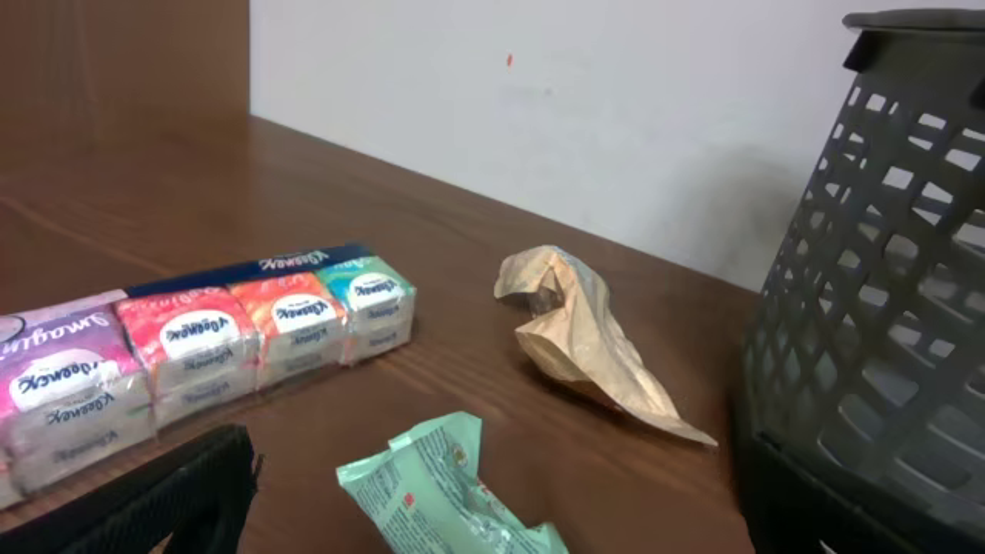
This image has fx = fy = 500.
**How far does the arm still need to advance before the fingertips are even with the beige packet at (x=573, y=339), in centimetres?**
21.9 cm

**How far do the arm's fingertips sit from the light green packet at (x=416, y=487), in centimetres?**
15.9 cm

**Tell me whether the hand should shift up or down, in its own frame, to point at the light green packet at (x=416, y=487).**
down

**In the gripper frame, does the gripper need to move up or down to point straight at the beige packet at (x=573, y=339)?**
down

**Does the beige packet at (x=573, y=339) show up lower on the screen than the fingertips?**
no

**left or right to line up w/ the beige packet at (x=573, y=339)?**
right

